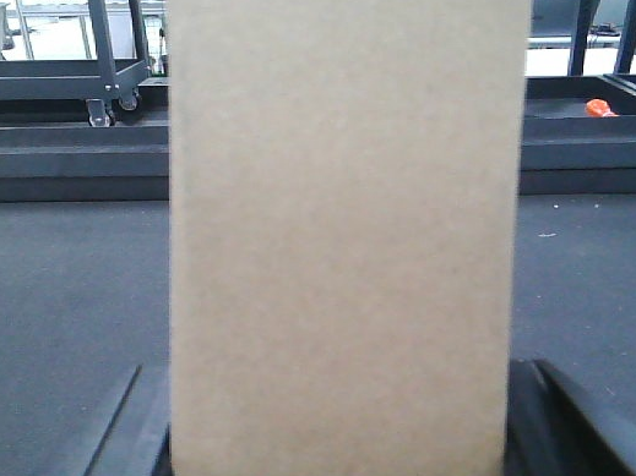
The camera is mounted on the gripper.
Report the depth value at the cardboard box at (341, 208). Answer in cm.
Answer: Around 8.4cm.
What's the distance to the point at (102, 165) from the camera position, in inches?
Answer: Around 37.2in.
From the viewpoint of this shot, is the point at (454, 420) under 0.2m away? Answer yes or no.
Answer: Yes.
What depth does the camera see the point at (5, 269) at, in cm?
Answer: Around 76.5cm.
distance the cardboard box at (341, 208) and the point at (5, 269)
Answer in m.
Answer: Around 0.786m.
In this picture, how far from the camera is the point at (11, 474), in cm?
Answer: Around 47.7cm.
